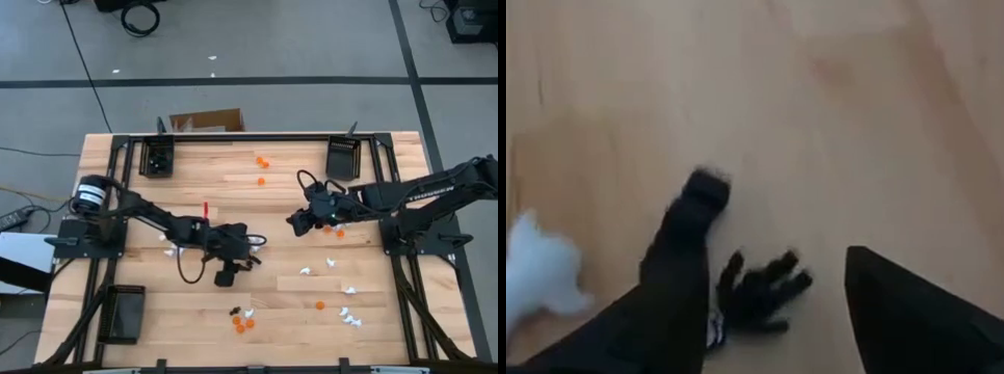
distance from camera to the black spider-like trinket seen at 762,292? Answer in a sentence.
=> The camera depth at the black spider-like trinket seen at 762,292 is 4.8 inches.
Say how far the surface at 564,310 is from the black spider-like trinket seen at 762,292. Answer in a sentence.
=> The distance of the surface at 564,310 from the black spider-like trinket seen at 762,292 is about 1.9 inches.
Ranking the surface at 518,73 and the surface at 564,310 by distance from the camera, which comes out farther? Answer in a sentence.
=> Of the surface at 518,73 and the surface at 564,310, the more distant from the viewpoint is the surface at 518,73.
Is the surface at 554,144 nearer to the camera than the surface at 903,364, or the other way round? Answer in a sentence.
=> In this photo, of the surface at 903,364 and the surface at 554,144, the one closer to the camera is the surface at 903,364.
